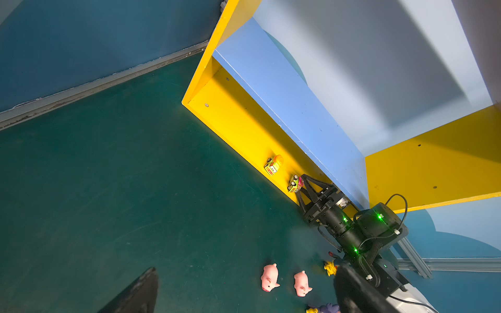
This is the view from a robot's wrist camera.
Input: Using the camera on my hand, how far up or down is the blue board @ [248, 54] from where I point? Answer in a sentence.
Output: It's 0.120 metres up.
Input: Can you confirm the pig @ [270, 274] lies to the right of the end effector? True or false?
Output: True
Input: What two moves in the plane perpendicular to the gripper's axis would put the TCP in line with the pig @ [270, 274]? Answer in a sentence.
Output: Go 0.046 metres right and 0.241 metres down.
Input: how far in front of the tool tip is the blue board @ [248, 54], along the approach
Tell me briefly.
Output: Roughly 0.322 metres.
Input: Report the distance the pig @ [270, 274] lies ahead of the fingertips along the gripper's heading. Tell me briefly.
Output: 0.161 metres more.
